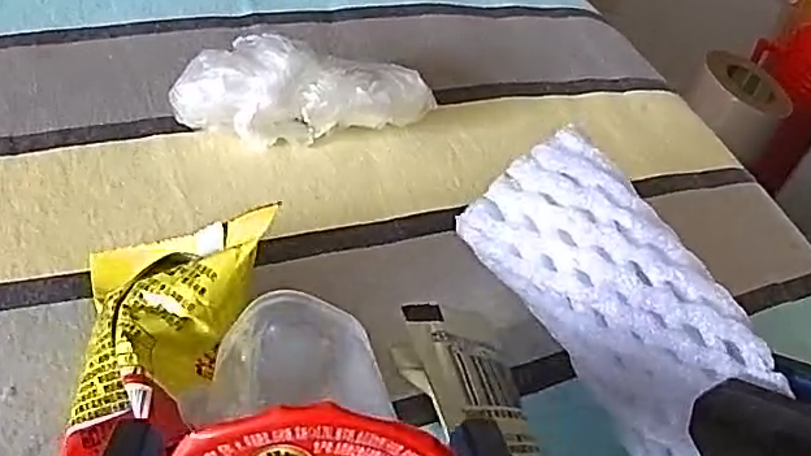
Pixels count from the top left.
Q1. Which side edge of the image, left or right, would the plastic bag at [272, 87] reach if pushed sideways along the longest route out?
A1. right

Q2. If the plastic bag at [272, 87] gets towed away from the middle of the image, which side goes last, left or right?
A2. right

